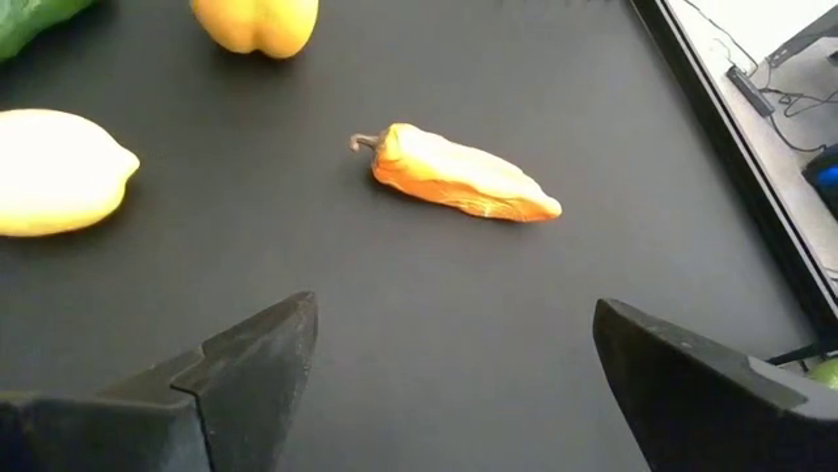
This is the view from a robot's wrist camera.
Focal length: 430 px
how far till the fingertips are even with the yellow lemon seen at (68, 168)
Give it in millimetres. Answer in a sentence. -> Along where the gripper points, the separation between its tips and the yellow lemon seen at (68, 168) is 82 mm.
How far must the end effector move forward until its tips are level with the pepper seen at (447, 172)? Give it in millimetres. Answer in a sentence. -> Depth-wise, along the approach, the pepper seen at (447, 172) lies in front of the fingers by 154 mm.
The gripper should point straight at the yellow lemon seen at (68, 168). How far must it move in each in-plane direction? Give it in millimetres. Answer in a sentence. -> In the plane normal to the approach direction, the tool must move to align with the yellow lemon seen at (68, 168) by 162 mm to the left and 20 mm up.
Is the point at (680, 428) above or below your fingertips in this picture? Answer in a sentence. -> The point at (680, 428) appears below the fingertips in the picture.
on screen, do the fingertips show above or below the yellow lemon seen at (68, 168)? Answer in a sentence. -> In the photo, the fingertips are below the yellow lemon seen at (68, 168).
